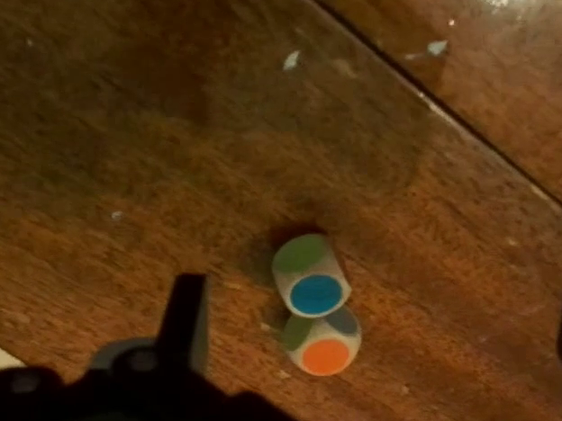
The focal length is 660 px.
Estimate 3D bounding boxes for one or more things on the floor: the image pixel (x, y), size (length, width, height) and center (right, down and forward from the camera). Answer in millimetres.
- wooden dice: [310, 279]; [20, 20, 20]; [10, 19, 211] mm

